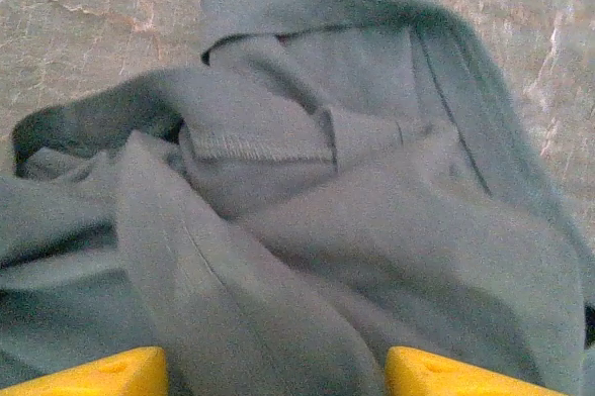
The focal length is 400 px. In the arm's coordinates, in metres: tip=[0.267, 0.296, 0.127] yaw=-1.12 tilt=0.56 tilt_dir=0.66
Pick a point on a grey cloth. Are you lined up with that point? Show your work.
Grey cloth: pixel (299, 205)
Going straight down, the gripper lands at: (276, 365)
Error right in the image ≈ 0.004 m
Error up in the image ≈ 0.040 m
Image right, in the arm's axes = (cos(yaw), sin(yaw)) = (cos(-1.12), sin(-1.12)) = (0.436, -0.900)
Image up, in the arm's axes = (-sin(yaw), cos(yaw)) = (0.900, 0.436)
Move = error right * image right + error up * image up = 0.004 * (0.436, -0.900) + 0.040 * (0.900, 0.436) = (0.038, 0.014) m
Goal = tip + move = (0.267, 0.296) + (0.038, 0.014) = (0.305, 0.310) m
Distance to move = sqrt(0.038^2 + 0.014^2) = 0.040 m
Lined up (within 0.02 m)? 0.040 >= 0.02, so no
